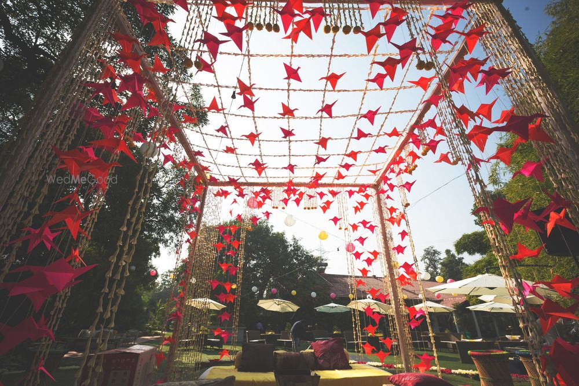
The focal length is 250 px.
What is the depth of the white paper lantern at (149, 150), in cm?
307.8
